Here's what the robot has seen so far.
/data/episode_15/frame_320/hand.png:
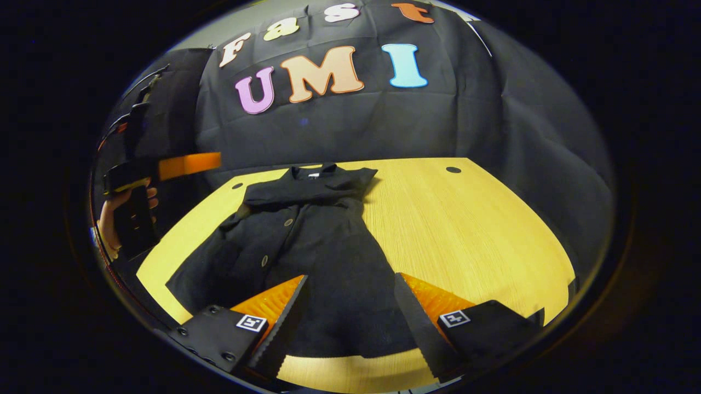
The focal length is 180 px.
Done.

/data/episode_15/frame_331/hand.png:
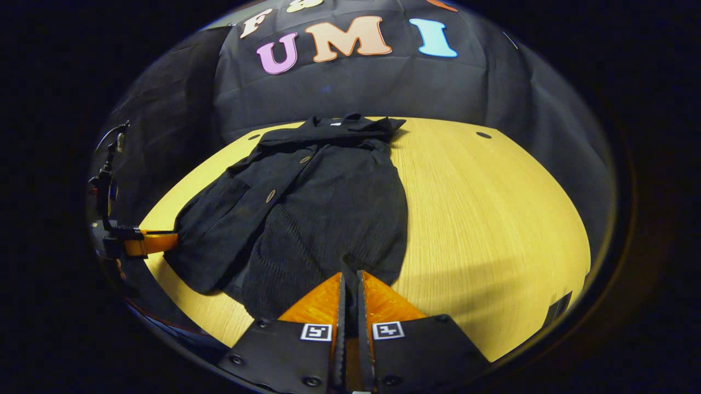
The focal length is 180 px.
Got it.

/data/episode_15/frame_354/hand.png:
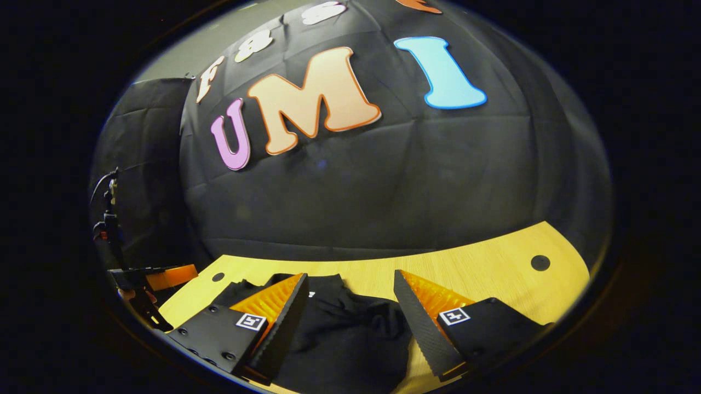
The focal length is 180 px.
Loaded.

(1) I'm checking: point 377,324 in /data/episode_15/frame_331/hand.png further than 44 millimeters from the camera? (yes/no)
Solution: Yes
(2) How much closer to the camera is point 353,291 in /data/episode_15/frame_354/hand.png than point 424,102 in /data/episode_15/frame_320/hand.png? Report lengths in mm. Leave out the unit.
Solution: 250
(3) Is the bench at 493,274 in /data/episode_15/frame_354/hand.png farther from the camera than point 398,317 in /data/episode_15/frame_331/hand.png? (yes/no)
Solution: Yes
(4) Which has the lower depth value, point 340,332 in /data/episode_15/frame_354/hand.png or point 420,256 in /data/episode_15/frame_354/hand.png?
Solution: point 340,332 in /data/episode_15/frame_354/hand.png
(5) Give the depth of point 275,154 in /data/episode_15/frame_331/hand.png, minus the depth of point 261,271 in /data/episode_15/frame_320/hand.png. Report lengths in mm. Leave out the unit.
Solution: 115
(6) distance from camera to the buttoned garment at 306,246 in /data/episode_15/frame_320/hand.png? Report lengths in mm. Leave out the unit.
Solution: 289
